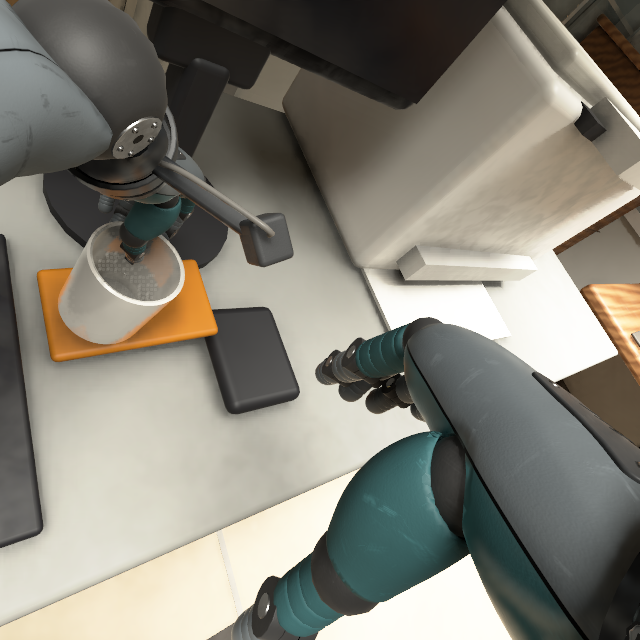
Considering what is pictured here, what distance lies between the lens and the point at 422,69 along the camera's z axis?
44.5 centimetres

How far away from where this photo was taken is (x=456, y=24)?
409 mm

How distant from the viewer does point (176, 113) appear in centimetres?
40.1

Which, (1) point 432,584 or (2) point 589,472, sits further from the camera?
(1) point 432,584

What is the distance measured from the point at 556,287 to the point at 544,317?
247mm

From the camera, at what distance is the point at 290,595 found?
0.12m

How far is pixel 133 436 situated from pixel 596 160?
775 millimetres

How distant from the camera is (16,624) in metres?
0.81

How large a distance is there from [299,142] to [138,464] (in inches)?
25.77

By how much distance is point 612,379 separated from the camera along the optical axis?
2.39 m

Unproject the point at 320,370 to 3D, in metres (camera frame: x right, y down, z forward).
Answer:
(0.000, 0.027, 0.215)

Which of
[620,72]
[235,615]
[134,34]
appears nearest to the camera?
[134,34]

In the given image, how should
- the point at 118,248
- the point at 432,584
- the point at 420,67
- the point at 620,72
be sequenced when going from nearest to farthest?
the point at 118,248
the point at 420,67
the point at 432,584
the point at 620,72

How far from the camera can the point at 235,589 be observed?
3.476 ft

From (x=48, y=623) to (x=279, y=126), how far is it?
1.12m

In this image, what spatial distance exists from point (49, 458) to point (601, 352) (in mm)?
1428

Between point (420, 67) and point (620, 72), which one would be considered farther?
point (620, 72)

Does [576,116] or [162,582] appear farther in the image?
[162,582]

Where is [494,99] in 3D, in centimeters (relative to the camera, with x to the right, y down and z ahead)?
(21.9, -27.6, 51.0)

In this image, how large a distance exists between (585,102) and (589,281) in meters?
2.26

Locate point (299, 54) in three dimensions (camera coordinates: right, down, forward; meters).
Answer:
(-0.020, -0.256, 0.393)

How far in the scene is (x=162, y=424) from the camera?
41.0 centimetres

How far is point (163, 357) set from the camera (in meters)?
0.44
